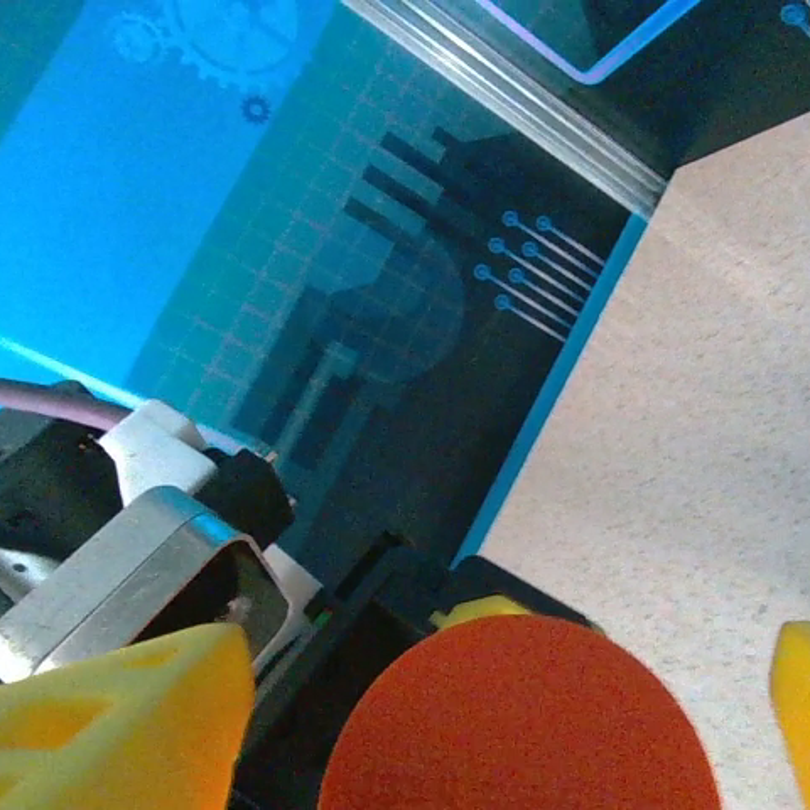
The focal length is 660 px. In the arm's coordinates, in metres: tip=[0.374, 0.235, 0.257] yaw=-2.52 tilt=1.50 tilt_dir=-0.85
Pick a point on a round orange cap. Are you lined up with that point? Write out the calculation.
Round orange cap: pixel (523, 716)
Spot straight below the gripper: (510, 657)
Gap right in the image ~ 0.000 m
Gap up in the image ~ -0.009 m
Image right, in the arm's axes = (cos(yaw), sin(yaw)) = (cos(-2.52), sin(-2.52)) = (-0.813, -0.582)
Image up, in the arm's axes = (-sin(yaw), cos(yaw)) = (0.582, -0.813)
Move = gap right * image right + gap up * image up = 0.000 * (-0.813, -0.582) + (-0.009) * (0.582, -0.813) = (-0.005, 0.007) m
New position = tip + move = (0.374, 0.235) + (-0.005, 0.007) = (0.369, 0.242) m
Length of the move = sqrt((-0.005)**2 + 0.007**2) = 0.009 m
Lined up (within 0.02 m)? 0.009 < 0.02, so yes
